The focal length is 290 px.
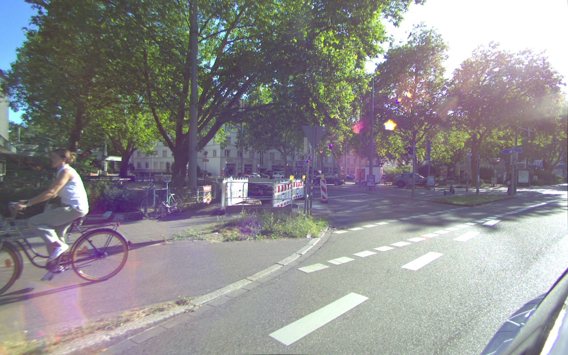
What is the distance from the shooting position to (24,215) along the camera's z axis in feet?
11.4

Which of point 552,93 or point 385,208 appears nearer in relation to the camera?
point 385,208

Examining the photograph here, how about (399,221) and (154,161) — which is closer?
(399,221)

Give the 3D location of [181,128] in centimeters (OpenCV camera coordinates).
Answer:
(-657, -291, 1954)

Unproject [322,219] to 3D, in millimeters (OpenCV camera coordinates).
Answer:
(1322, 1359, 9221)

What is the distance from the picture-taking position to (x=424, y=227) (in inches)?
324

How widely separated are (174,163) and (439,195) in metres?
17.6

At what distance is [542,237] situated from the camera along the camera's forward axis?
7.01 metres

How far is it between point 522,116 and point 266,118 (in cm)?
2942

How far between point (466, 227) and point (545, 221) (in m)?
3.19

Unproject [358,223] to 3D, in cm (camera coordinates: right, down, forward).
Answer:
(240, 145, 895)

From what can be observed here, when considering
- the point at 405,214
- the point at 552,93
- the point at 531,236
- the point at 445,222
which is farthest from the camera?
the point at 552,93

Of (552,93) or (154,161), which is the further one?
(154,161)

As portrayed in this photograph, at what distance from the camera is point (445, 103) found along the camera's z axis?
38103 millimetres

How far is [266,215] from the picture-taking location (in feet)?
28.9

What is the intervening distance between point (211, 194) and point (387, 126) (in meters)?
30.9

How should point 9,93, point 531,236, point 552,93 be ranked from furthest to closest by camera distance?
point 552,93 → point 9,93 → point 531,236

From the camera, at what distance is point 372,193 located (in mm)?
20516

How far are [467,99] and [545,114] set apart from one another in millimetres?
8090

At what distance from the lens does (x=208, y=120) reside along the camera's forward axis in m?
26.0

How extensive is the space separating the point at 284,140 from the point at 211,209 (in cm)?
4474

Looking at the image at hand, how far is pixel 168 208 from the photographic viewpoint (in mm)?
9408

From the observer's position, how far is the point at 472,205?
13.8 meters
